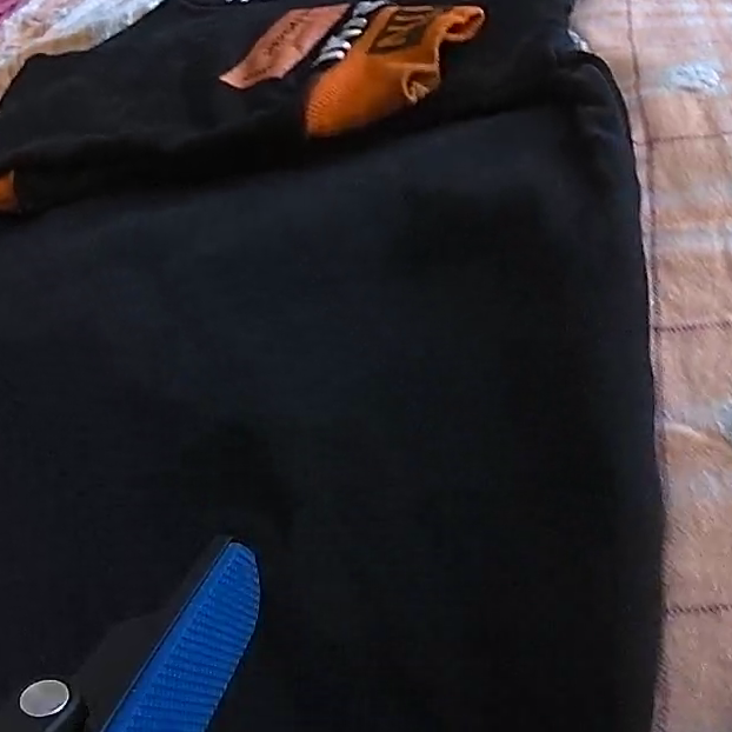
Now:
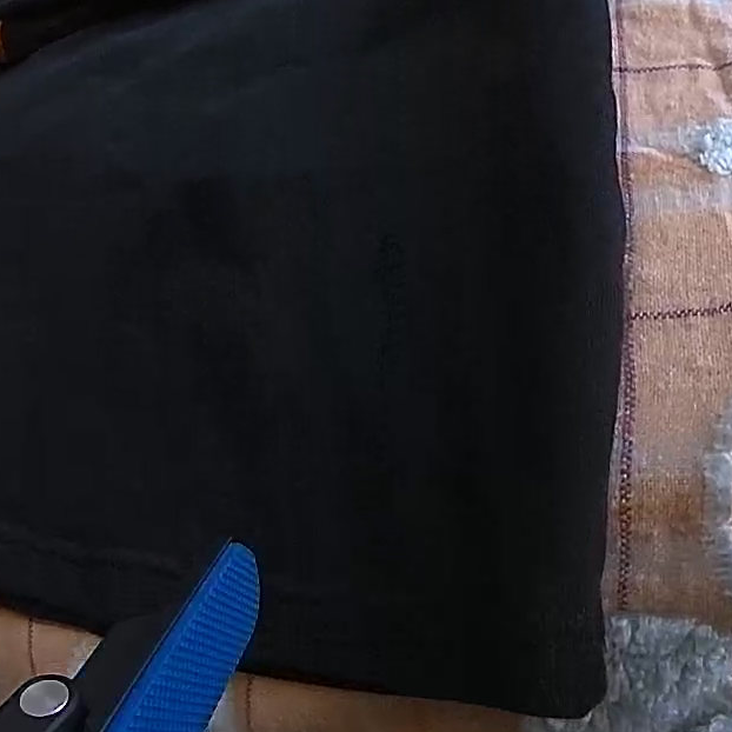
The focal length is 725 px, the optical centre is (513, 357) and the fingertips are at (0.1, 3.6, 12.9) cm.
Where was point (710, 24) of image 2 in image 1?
out of view
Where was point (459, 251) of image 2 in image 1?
[501, 535]
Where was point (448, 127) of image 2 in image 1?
[486, 392]
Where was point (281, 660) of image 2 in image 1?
out of view
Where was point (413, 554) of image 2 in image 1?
out of view
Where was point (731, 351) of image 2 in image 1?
out of view
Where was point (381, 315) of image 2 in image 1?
[424, 591]
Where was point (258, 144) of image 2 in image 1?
[289, 382]
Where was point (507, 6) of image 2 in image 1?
[543, 252]
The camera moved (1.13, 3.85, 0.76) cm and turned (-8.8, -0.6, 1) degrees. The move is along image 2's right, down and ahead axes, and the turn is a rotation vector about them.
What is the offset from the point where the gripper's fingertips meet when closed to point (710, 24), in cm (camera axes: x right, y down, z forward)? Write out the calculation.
In image 1: out of view, so can't triangulate
Estimated depth ~ 18.1 cm
Right of the camera ~ 5.5 cm
Down from the camera ~ -9.3 cm
Offset = (right, down, depth) - fingertips = (5.5, -9.3, 18.1) - (0.1, 3.6, 12.9) = (5.4, -12.9, 5.2) cm
If I closed now, would that point be between the fingertips? no
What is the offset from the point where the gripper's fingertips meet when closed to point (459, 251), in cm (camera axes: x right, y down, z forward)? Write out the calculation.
In image 1: (501, 535)
Lens distortion: small
Corrected for the turn = (501, 535) rotated by (8.8, 0.6, -1) degrees = (511, 420)
Disparity in y = 420 - 251 = 169 px
Pixels from centre = 420 - 357 = 63 px
Depth = (focal length * move down - pixels from centre * move ahead) / disparity = (725 * 3.85 - 63 * 0.76) / 169 = (2791.25 - 47.88) / 169 = 2743.37 / 169 = 16.2 cm
Right of the camera = (x - centre x) * depth / focal length = (459 - 513) * 16.2 / 725 = -1.2 cm
Down from the camera = (y - centre y) * depth / focal length = (251 - 357) * 16.2 / 725 = -2.4 cm
Offset = (right, down, depth) - fingertips = (-1.2, -2.4, 16.2) - (0.1, 3.6, 12.9) = (-1.3, -6.0, 3.3) cm
If I closed now, would that point be between the fingertips? no
